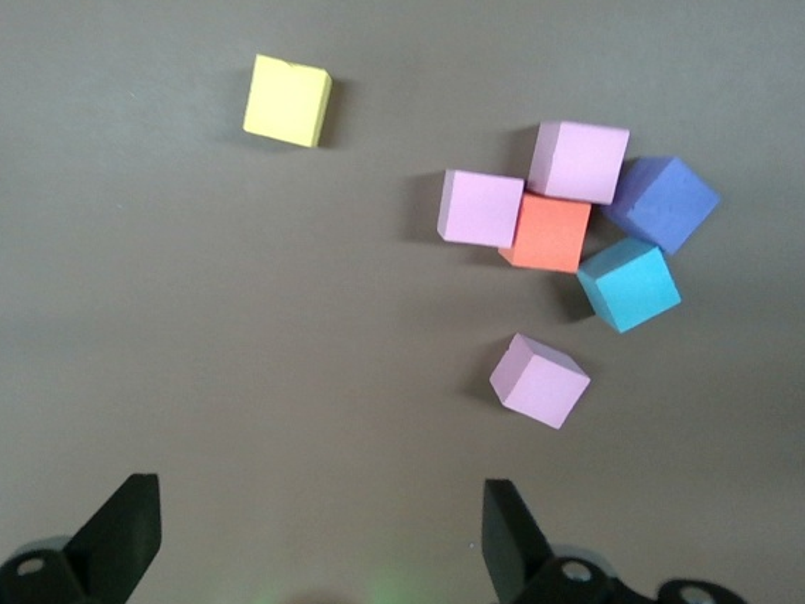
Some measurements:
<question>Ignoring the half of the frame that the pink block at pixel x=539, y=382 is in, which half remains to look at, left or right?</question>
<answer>Left</answer>
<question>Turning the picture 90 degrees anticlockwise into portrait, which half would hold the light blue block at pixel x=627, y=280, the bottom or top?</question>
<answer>Top</answer>
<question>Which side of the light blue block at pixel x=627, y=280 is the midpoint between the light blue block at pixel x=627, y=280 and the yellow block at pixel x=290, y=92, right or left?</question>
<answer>Left</answer>
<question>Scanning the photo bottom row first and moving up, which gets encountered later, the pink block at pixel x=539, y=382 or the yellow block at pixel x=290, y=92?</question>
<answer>The yellow block</answer>
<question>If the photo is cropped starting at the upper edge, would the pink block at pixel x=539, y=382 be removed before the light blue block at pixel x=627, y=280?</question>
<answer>No</answer>
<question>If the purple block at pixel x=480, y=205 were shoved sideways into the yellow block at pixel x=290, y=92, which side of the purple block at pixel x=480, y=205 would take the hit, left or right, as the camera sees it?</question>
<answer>Left</answer>
